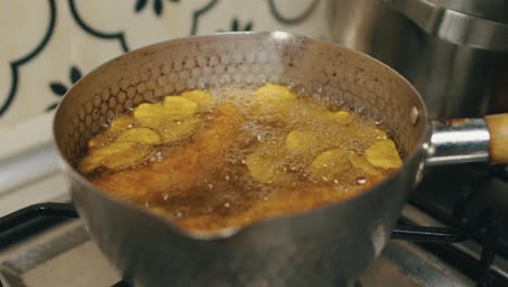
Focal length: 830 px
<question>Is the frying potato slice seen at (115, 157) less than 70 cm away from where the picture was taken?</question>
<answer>Yes.</answer>
